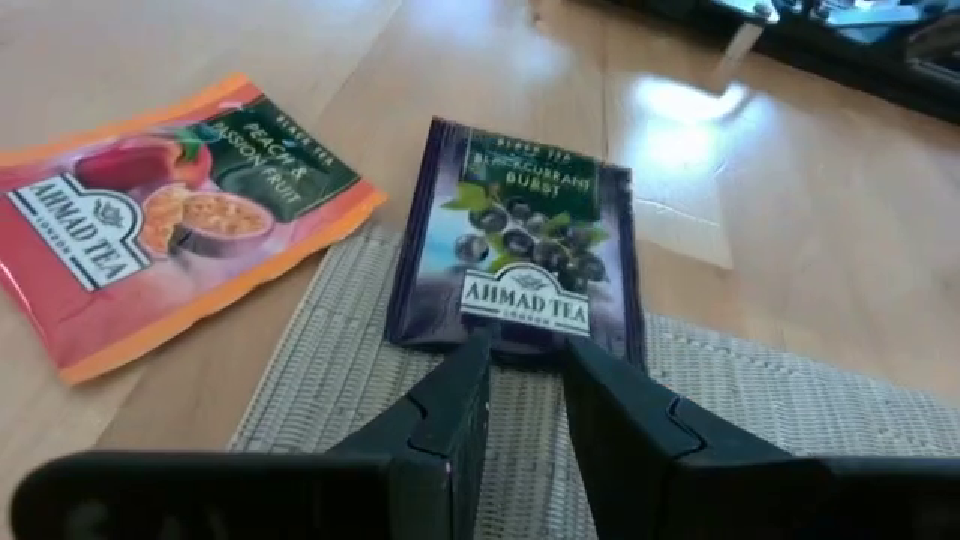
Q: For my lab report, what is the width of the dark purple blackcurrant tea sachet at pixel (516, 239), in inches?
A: 2.5 in
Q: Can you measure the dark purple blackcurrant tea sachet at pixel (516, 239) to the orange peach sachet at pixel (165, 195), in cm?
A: 8.8 cm
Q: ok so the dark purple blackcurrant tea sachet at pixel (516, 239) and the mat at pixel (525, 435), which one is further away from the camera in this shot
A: the dark purple blackcurrant tea sachet
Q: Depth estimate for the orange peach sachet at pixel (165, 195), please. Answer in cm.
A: 11.8 cm
